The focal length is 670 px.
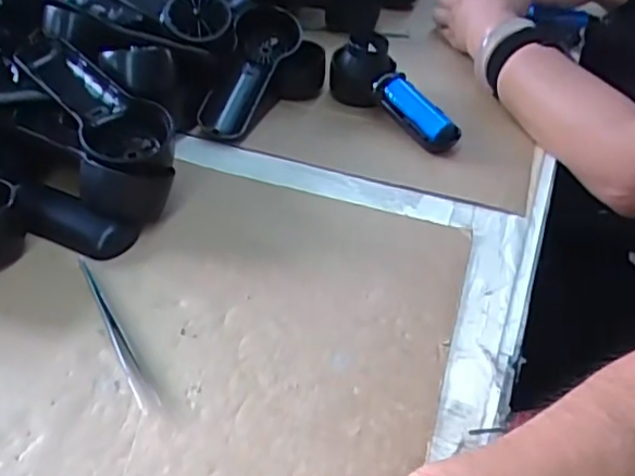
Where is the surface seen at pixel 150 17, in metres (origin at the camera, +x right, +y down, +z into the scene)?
(-0.147, -0.194, 0.584)

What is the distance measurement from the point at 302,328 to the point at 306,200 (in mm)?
141

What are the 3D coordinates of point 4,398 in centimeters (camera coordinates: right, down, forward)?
(-16.2, 8.3, 34.1)

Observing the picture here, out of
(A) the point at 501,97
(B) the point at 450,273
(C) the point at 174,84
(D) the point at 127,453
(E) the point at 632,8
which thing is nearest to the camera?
(D) the point at 127,453

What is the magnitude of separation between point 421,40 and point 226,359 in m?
0.515

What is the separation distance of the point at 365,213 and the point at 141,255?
168mm

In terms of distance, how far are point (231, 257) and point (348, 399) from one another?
5.30 inches

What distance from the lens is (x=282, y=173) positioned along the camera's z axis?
1.735 feet

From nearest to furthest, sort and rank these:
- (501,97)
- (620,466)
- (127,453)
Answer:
(620,466), (127,453), (501,97)

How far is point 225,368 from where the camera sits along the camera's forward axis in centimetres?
36.8

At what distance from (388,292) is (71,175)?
9.39 inches

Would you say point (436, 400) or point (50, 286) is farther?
point (50, 286)

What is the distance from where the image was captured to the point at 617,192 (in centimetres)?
53.6

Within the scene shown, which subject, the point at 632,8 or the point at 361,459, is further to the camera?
the point at 632,8

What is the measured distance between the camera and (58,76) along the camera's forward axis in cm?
49.8

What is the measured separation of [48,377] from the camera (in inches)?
13.90

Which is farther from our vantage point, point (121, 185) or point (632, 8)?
point (632, 8)

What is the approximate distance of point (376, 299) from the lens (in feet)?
1.386

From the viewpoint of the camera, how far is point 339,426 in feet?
1.131

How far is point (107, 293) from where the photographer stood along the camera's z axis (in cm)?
39.8

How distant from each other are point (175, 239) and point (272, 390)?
142 mm

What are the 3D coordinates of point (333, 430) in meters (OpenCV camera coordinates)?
(0.008, 0.099, 0.343)

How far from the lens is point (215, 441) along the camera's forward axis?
13.13 inches
